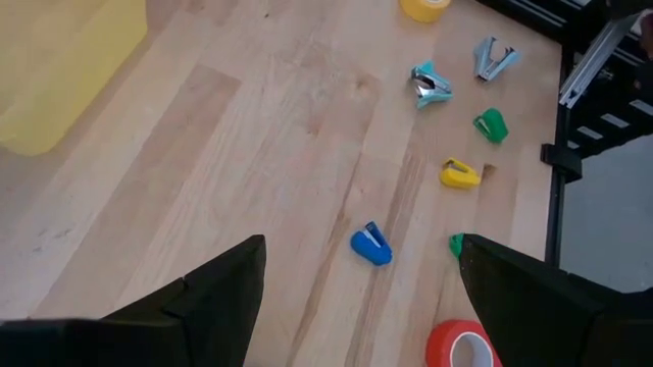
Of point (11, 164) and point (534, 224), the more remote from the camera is point (534, 224).
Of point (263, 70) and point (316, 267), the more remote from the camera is point (263, 70).
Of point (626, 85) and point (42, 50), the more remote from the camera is point (626, 85).
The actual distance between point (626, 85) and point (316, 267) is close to 0.557m.
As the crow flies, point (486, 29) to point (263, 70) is 0.316m.
